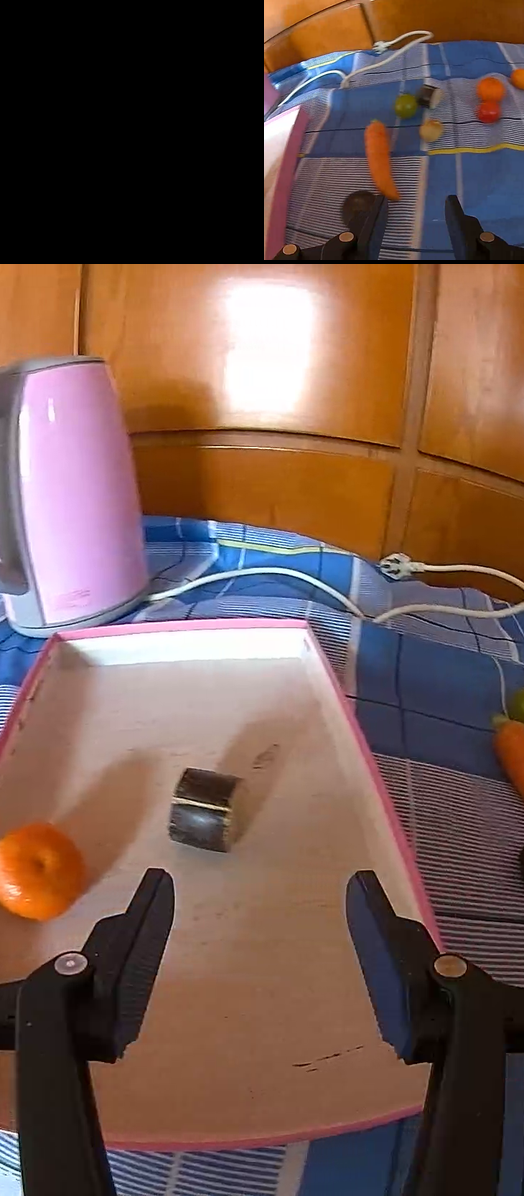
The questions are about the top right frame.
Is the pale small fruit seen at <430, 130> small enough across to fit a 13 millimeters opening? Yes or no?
no

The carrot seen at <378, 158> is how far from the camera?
19.9 centimeters

